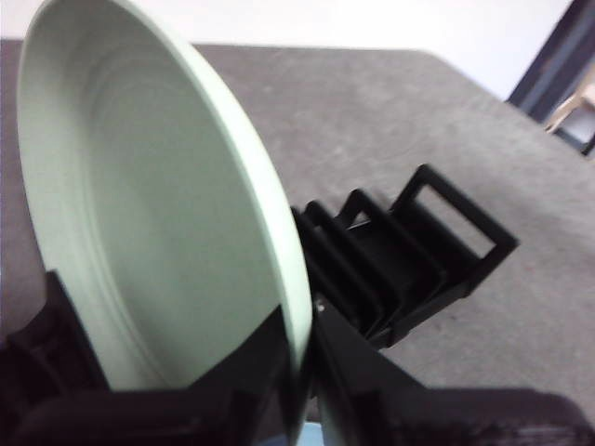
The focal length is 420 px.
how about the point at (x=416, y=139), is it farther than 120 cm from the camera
no

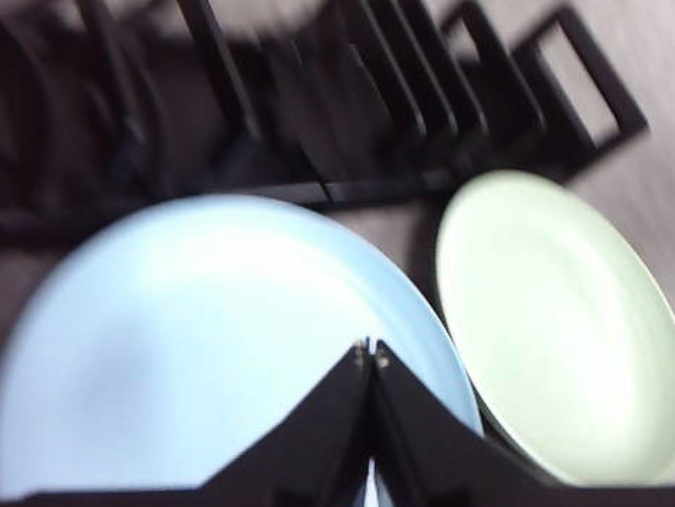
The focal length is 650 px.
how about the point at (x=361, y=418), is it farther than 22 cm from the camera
no

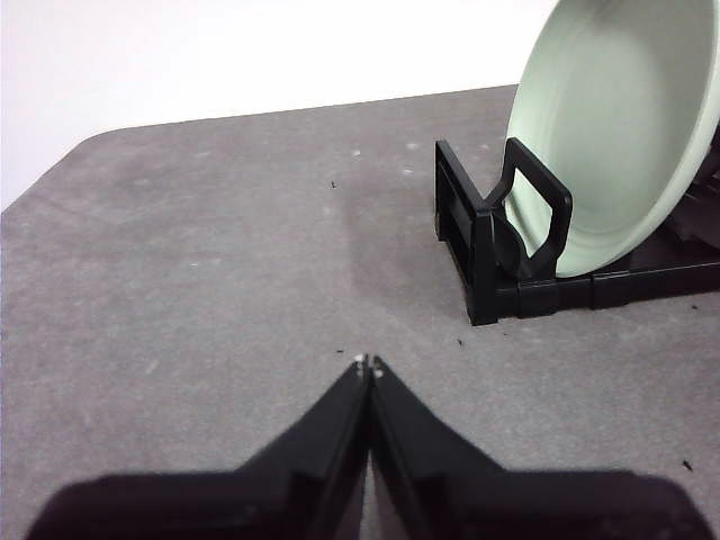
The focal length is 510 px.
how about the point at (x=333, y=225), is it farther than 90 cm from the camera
no

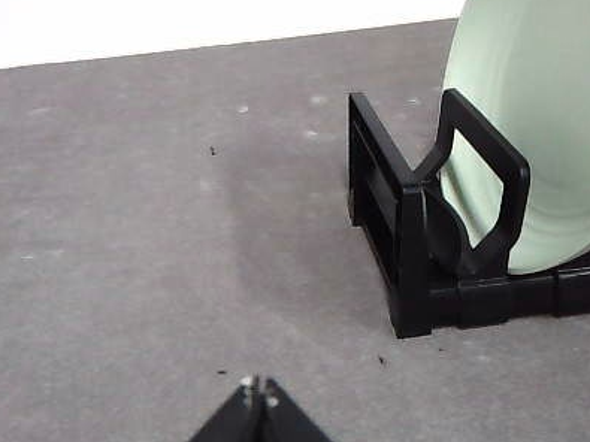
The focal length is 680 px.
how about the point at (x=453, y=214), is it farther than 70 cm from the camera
no

